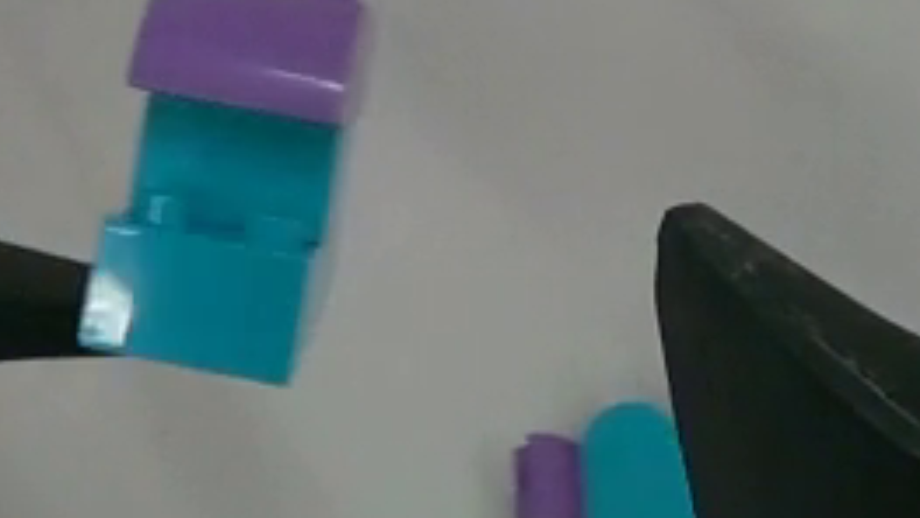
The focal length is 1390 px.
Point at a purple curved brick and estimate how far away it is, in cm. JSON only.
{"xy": [229, 36], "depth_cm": 20.9}
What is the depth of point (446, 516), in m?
0.533
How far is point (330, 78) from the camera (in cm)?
20.5
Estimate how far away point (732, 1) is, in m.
0.621
